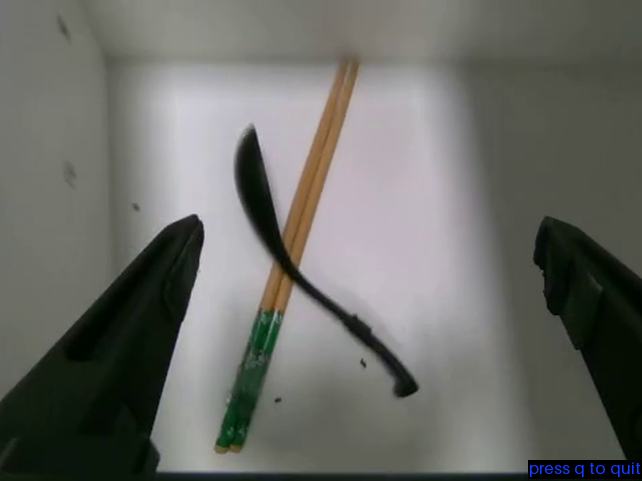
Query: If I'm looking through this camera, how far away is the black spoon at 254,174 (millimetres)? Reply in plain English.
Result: Roughly 258 mm from the viewpoint.
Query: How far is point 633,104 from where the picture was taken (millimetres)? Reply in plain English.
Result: I'd estimate 278 mm.
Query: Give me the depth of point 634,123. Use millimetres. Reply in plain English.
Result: Somewhere near 276 mm.
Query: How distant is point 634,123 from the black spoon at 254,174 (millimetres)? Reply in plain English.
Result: It comes to 249 mm.
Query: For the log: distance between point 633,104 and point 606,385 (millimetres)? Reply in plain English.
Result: 267 mm
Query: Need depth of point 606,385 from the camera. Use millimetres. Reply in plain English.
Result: Approximately 90 mm.
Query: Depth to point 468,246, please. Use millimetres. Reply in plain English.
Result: Depth: 267 mm.
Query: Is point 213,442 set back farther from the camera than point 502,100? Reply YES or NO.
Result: NO
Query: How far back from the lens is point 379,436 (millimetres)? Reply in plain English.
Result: I'd say 244 mm.
